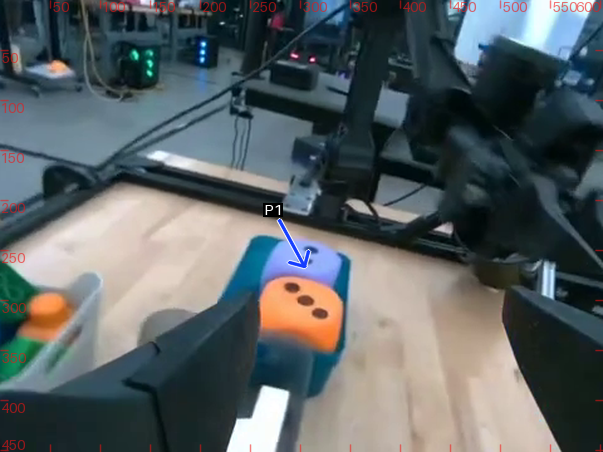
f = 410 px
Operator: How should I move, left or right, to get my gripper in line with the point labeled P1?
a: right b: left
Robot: b
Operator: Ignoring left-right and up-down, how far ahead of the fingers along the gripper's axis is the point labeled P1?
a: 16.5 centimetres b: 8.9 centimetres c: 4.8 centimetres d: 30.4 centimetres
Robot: d
